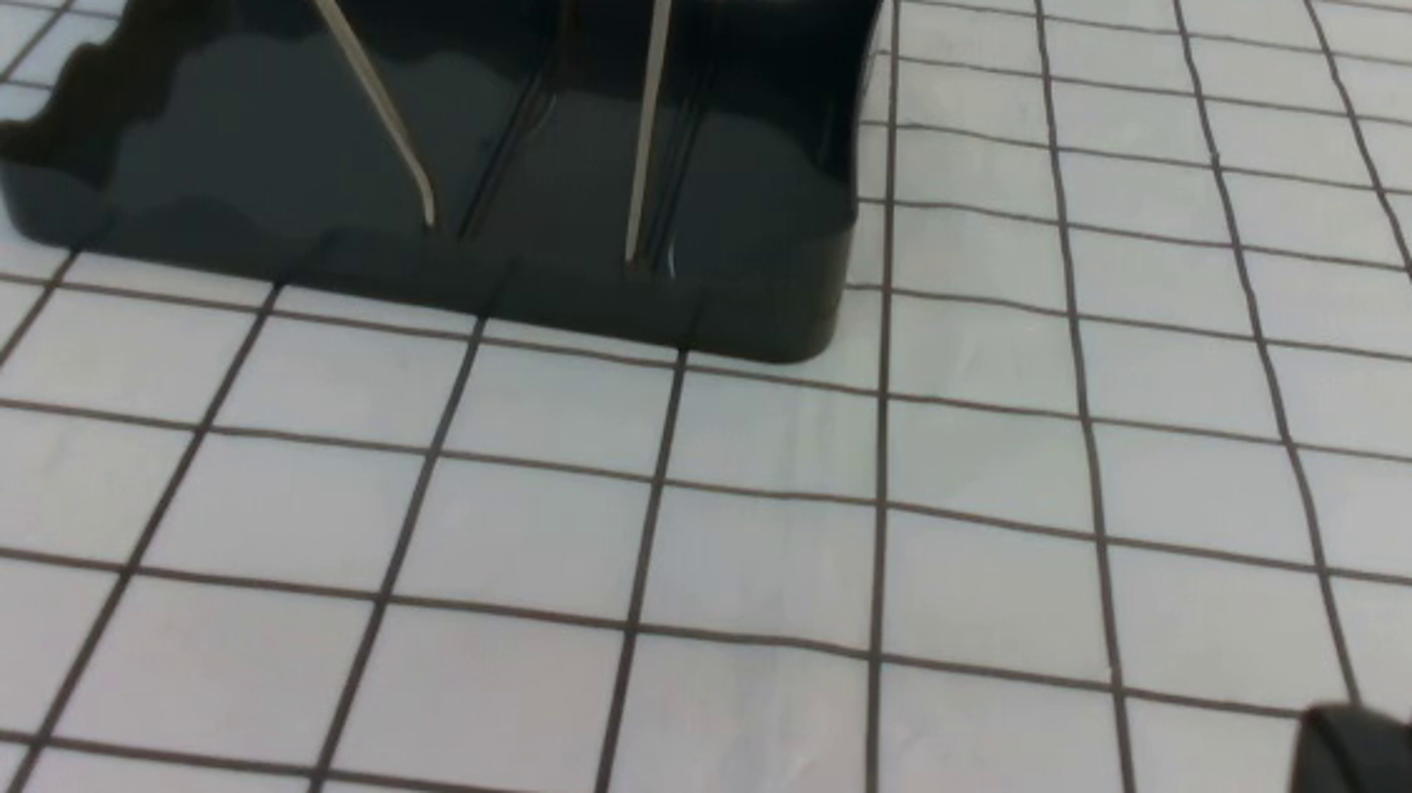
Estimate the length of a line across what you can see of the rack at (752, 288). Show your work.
Actual span: about 20.6 cm
Edge pixels: (64, 64), (854, 165)
Span in the image = sqrt((854 - 64)^2 + (165 - 64)^2) = 796 px
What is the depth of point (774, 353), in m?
0.363
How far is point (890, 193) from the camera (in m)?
0.425
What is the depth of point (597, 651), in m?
0.299
